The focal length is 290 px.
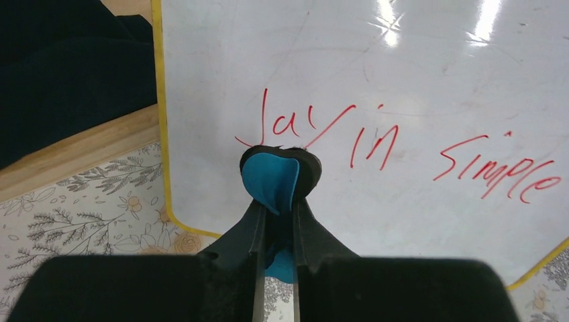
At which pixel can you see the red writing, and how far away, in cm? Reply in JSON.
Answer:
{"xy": [392, 145], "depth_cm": 19.9}

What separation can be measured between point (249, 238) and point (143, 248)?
0.251m

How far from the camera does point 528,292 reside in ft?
1.077

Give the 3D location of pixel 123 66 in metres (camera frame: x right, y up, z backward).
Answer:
(-0.160, 0.095, -0.281)

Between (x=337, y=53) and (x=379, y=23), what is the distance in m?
0.026

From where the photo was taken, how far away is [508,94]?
6.80 inches

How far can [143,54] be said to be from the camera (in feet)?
0.961

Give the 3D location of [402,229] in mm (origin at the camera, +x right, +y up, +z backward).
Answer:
(103, -58, -252)

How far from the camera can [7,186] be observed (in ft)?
0.857

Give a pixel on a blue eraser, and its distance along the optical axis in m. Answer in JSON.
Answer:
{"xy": [271, 180], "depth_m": 0.120}

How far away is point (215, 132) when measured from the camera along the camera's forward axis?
199 millimetres

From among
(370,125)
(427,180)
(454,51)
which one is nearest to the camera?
(454,51)

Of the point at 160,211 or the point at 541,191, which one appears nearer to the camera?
the point at 541,191

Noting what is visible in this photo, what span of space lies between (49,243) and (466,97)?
14.93 inches

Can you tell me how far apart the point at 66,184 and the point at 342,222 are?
0.284 meters

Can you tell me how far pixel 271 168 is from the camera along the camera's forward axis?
0.121 metres

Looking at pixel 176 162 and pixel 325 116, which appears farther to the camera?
pixel 176 162

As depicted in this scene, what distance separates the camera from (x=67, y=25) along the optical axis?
0.908 feet

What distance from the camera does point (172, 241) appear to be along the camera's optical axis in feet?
0.973
